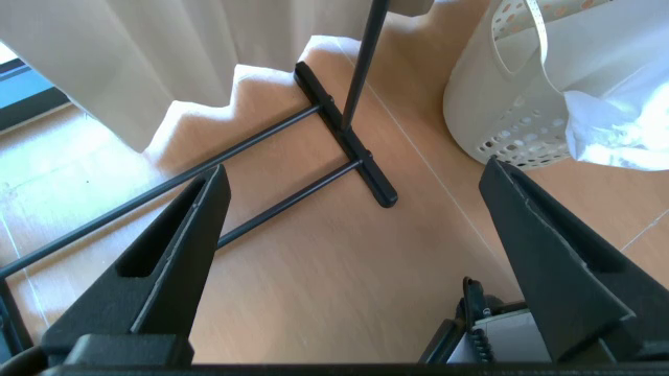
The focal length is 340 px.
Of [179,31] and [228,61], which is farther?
[228,61]

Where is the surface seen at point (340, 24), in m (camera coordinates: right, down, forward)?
(0.021, -0.427, 0.870)

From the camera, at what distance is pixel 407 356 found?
2.371 feet

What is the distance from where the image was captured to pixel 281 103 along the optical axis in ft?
2.88

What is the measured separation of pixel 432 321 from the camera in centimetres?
75.2

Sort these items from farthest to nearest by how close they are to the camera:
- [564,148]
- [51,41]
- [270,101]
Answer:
[270,101] > [564,148] > [51,41]

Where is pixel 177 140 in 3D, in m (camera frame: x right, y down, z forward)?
(-0.374, -0.121, 0.818)

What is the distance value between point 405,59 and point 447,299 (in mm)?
648

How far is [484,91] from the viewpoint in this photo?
0.68 m

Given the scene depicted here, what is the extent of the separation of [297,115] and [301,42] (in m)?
0.18

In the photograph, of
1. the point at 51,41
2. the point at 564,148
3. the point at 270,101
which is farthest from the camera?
the point at 270,101

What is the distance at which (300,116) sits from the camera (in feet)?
2.79

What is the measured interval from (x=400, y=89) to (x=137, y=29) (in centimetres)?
62.6

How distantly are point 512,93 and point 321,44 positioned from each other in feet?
1.76

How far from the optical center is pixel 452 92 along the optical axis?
0.82 metres

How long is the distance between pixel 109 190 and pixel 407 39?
0.87m

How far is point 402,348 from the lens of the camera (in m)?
0.73

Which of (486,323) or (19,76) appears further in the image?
(19,76)

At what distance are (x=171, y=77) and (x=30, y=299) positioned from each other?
0.54 metres

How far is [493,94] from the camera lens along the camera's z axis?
653 millimetres

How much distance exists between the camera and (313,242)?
779mm

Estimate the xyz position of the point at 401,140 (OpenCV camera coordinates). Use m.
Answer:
(0.180, -0.129, 0.878)
